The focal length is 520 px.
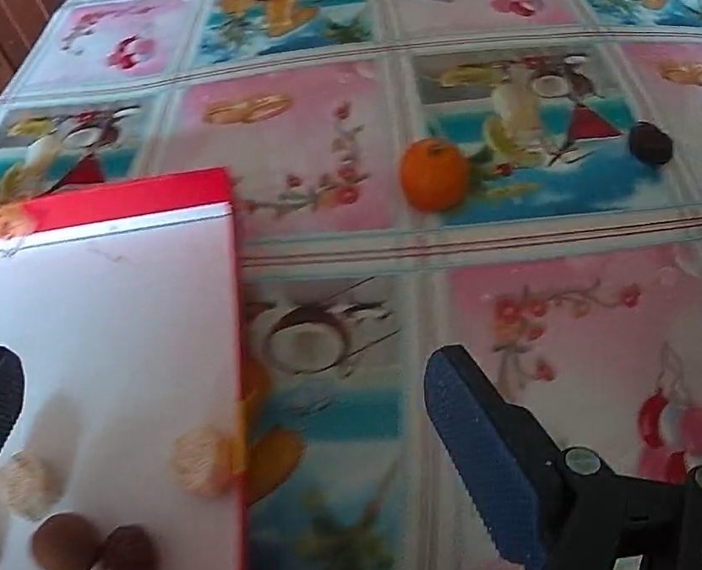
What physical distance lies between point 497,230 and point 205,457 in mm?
149

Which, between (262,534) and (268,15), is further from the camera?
(268,15)

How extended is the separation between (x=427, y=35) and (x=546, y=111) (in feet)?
0.318

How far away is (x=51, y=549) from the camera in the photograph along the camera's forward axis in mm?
135

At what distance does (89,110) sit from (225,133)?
0.360 feet

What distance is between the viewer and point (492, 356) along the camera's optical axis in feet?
0.635

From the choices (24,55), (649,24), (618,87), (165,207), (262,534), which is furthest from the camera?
(24,55)

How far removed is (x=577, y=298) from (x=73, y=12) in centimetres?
45.5

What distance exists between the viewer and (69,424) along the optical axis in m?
0.181

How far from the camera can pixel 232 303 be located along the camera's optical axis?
0.211 m

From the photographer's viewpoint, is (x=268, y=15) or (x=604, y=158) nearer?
(x=604, y=158)

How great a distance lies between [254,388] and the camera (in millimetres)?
195

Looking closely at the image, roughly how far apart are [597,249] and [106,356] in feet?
0.704

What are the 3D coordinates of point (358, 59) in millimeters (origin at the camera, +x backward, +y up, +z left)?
(-292, 133, -9)

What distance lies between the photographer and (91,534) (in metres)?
0.143

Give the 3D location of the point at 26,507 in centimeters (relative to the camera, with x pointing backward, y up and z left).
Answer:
(-16.0, -9.2, 11.8)

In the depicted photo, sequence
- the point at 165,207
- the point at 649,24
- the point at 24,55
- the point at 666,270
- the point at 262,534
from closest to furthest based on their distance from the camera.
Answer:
the point at 262,534
the point at 666,270
the point at 165,207
the point at 649,24
the point at 24,55

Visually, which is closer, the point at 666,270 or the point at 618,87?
the point at 666,270

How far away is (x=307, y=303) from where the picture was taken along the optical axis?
0.700ft

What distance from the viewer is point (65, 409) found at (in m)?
0.185

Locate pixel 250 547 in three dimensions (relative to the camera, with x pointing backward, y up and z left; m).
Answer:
(-0.162, -0.092, 0.029)

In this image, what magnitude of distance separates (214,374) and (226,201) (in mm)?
82

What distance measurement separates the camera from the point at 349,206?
0.782 feet
